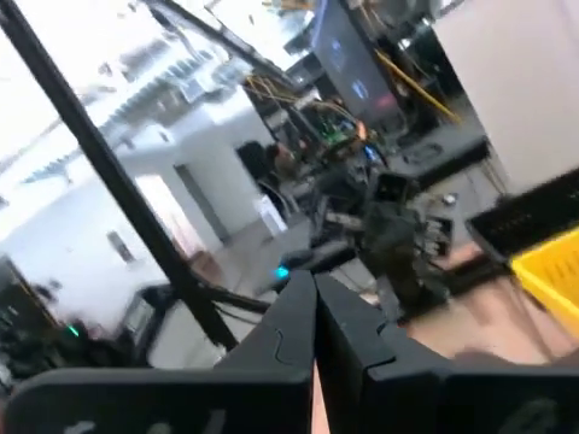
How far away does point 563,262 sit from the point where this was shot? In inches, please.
Point 563,262 sits about 14.4 in away.
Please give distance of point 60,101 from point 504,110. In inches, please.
Roughly 27.2 in.
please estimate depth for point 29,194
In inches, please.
139.7 in.
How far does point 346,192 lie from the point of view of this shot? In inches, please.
Point 346,192 sits about 21.0 in away.
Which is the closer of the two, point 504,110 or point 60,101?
Point 504,110 is nearer the lens.
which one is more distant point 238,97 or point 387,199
My answer is point 238,97.
